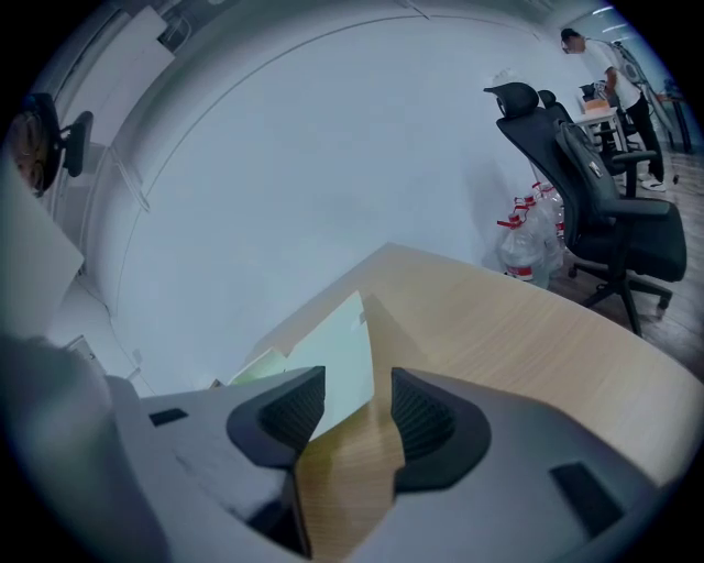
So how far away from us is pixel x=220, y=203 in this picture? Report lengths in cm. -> 72.1 centimeters
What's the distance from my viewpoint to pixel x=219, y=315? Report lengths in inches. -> 35.8 inches
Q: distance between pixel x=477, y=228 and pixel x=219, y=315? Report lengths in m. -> 1.747 meters
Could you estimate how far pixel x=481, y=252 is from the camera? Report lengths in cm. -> 90.4 centimeters
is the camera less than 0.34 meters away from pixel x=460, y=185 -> nope
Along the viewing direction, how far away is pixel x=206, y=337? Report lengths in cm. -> 95.1 centimeters
